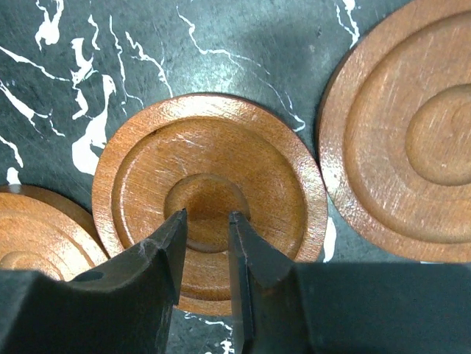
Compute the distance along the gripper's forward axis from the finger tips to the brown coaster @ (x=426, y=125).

1.5 centimetres

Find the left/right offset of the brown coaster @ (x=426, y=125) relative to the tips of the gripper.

Right: 9.0 centimetres

